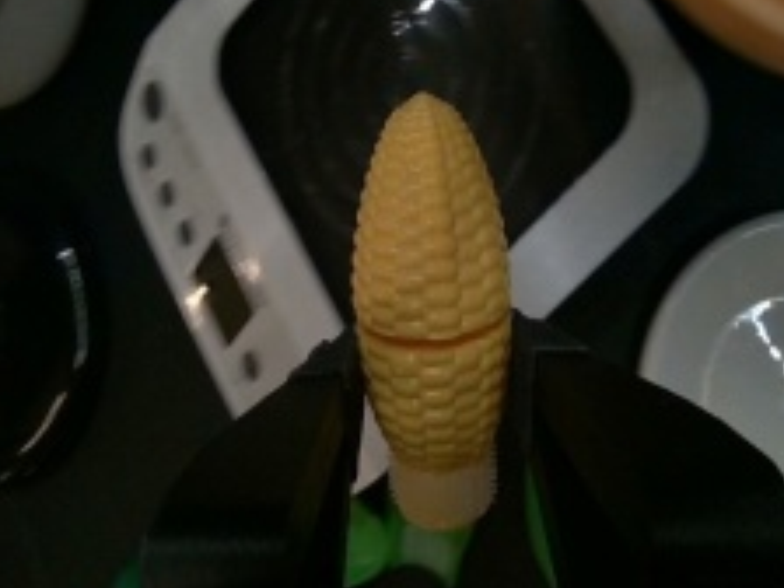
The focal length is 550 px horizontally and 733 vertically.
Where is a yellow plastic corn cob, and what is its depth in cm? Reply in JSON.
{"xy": [425, 281], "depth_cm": 11.5}
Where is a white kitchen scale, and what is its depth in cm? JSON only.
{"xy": [551, 57], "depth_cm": 21.8}
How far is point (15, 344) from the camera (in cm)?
24.6
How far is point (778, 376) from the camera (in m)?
0.20
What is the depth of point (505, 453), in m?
0.21
